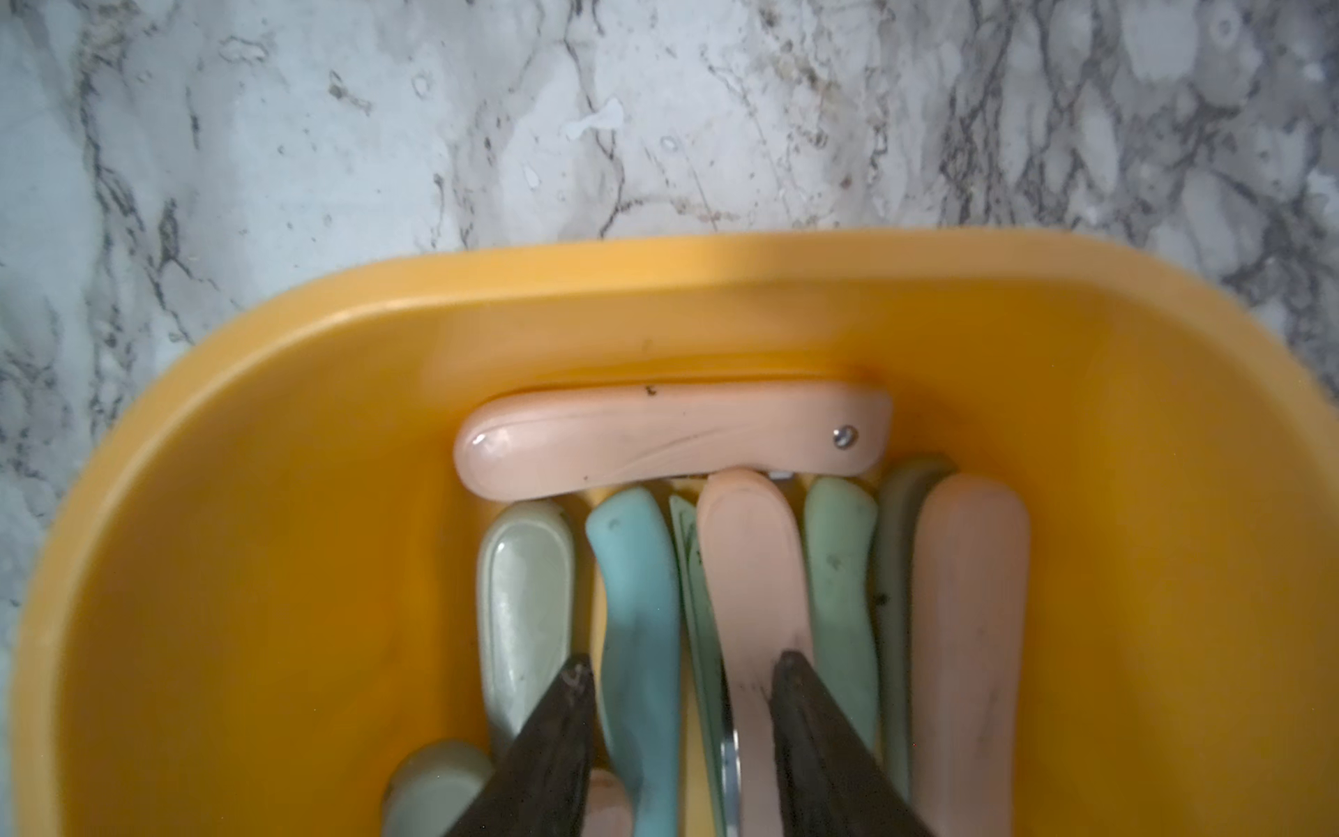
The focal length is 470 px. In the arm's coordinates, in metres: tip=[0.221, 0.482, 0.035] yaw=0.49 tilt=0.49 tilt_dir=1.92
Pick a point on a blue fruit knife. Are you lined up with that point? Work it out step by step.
Blue fruit knife: at (639, 616)
Going straight down, the gripper lands at: (670, 656)
Error right in the picture: about -0.007 m
Error up in the picture: about 0.010 m
Picture right, in the arm's axes = (cos(yaw), sin(yaw)) = (cos(0.49), sin(0.49)) = (0.882, 0.471)
Picture up, in the arm's axes = (-sin(yaw), cos(yaw)) = (-0.471, 0.882)
Move = error right * picture right + error up * picture up = -0.007 * (0.882, 0.471) + 0.010 * (-0.471, 0.882) = (-0.011, 0.006) m
Target = tip + move = (0.221, 0.482) + (-0.011, 0.006) = (0.210, 0.488) m
Distance to move = sqrt((-0.011)^2 + 0.006^2) = 0.013 m
Lined up (within 0.02 m)? 0.013 < 0.02, so yes
